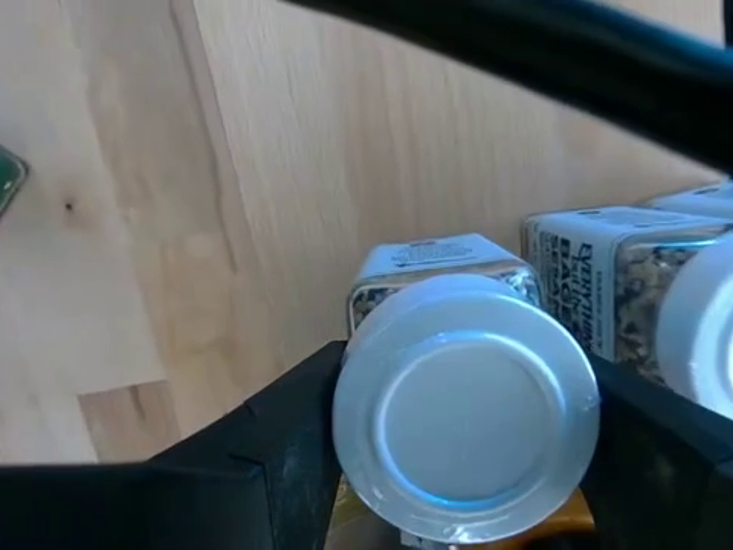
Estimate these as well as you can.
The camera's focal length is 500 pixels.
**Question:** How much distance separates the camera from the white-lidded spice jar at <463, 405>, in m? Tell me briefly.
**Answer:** 0.080 metres, roughly.

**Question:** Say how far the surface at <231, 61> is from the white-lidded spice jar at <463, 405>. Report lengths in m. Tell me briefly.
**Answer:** Around 0.155 metres, point to point.

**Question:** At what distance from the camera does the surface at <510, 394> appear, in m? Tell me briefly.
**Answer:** Maybe 0.079 metres.

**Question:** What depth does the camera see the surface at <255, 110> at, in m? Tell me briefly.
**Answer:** Roughly 0.185 metres.

